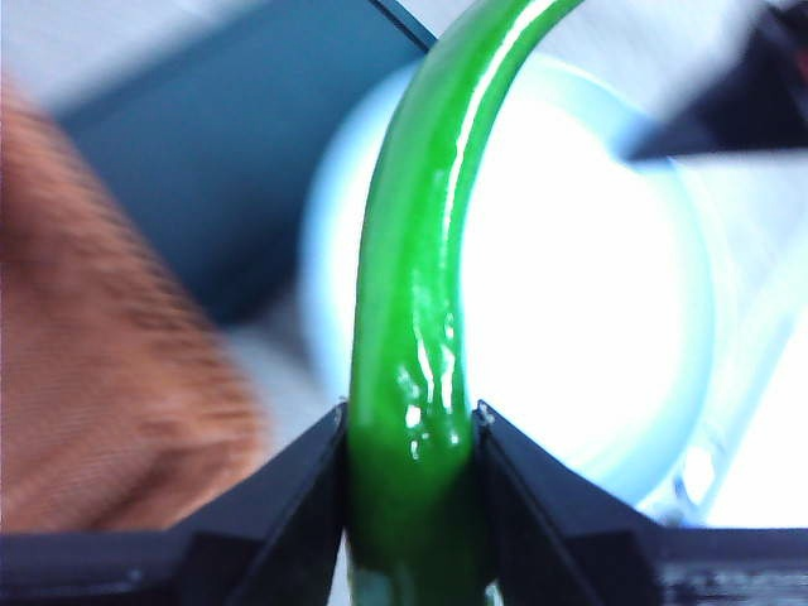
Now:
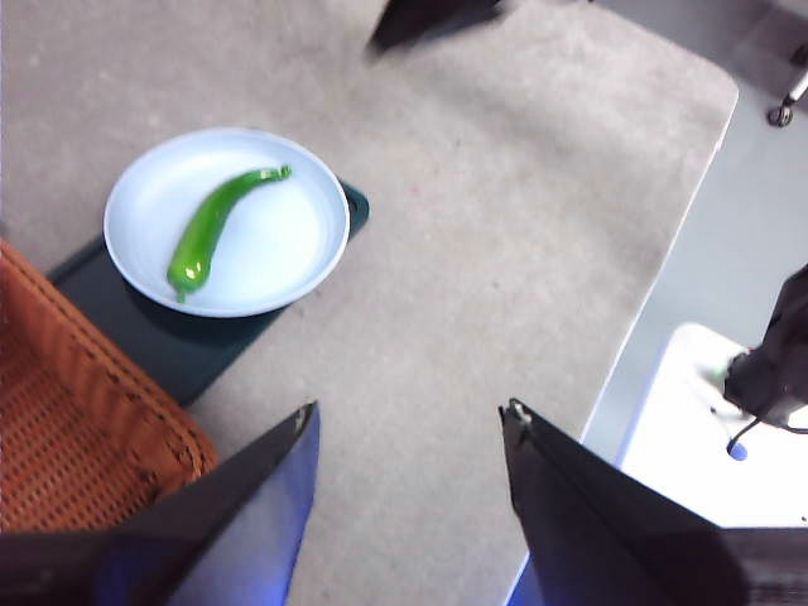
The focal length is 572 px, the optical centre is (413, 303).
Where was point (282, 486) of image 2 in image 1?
on the gripper
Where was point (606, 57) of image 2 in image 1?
out of view
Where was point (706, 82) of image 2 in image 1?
out of view
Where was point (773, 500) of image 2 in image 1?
out of view
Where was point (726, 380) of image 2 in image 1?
out of view
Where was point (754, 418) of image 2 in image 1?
out of view
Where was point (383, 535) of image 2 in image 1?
hidden
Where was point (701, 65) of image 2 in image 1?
out of view
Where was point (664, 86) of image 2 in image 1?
out of view
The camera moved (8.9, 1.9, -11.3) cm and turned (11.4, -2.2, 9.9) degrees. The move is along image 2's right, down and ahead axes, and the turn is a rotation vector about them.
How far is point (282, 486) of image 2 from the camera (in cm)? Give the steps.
Match in image 1: it moves with the camera, so can't triangulate
Depth by eye ≈ 10.1 cm
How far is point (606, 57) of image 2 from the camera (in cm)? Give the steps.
Match in image 1: out of view, so can't triangulate
Depth by eye ≈ 75.6 cm
